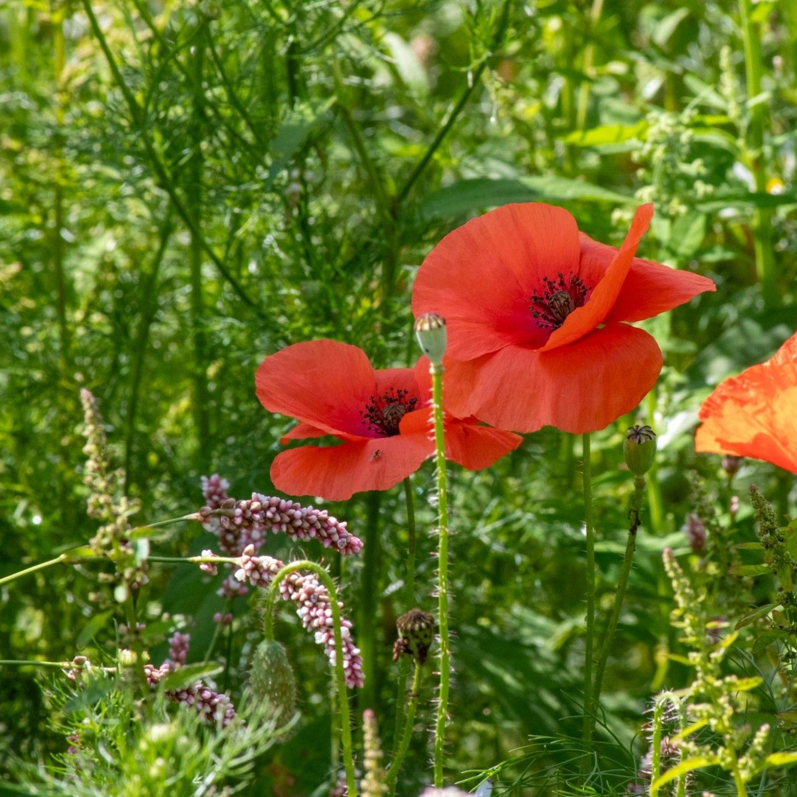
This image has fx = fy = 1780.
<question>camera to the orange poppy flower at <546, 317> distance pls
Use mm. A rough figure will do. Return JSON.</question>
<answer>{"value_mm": 476}</answer>
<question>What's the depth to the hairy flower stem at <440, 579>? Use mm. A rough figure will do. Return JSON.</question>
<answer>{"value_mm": 390}</answer>
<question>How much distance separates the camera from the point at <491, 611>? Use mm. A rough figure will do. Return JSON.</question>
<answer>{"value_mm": 676}</answer>
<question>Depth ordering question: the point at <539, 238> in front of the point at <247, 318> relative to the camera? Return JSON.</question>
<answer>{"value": true}</answer>
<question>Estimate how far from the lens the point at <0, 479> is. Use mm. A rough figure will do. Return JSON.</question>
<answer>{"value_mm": 687}</answer>
